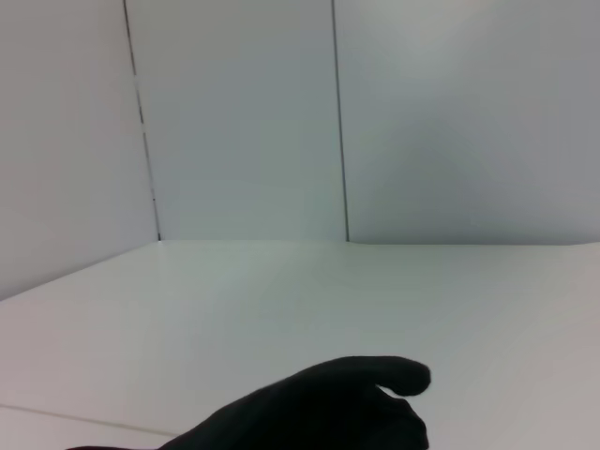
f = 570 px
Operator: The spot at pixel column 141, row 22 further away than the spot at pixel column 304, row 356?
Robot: Yep.
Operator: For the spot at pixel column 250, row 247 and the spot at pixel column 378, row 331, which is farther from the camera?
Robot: Probably the spot at pixel column 250, row 247.
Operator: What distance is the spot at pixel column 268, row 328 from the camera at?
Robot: It's about 61.7cm away.
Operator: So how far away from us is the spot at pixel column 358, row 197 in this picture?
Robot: Close to 93.7cm.
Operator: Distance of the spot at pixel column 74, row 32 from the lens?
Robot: Looks like 92.7cm.
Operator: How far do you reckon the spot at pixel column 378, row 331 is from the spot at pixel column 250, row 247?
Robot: Around 48.3cm.
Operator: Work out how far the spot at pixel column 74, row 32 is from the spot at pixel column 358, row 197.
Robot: Estimated: 53.2cm.
